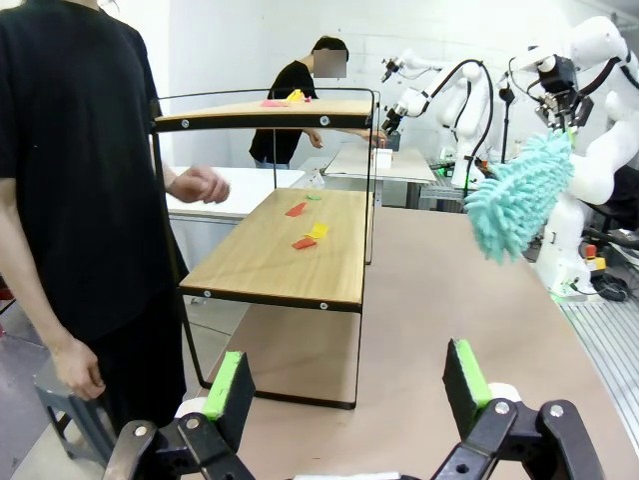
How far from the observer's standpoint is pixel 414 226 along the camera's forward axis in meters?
0.987

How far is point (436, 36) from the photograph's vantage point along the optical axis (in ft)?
9.545

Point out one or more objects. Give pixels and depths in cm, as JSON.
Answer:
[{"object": "shelf", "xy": [276, 261], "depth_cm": 43.2}]

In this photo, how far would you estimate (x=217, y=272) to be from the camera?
404 millimetres

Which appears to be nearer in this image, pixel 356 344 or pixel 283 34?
pixel 356 344

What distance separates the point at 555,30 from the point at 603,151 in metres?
3.273

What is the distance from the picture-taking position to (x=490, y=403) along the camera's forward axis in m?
0.095

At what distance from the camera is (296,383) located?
468 mm

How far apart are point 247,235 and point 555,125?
0.571 m

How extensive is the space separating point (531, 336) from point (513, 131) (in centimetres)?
325.2

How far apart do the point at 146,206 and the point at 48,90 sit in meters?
0.287

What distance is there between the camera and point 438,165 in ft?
7.811

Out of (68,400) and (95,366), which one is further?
(68,400)

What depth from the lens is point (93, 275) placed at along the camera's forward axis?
49.9cm

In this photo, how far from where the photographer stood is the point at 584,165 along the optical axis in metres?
0.730

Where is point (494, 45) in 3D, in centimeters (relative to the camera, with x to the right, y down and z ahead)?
(164.3, -208.7, 284.2)

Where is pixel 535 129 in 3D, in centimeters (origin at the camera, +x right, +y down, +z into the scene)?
(209.5, -129.5, 304.8)

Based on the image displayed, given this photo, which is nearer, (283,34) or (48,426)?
(48,426)
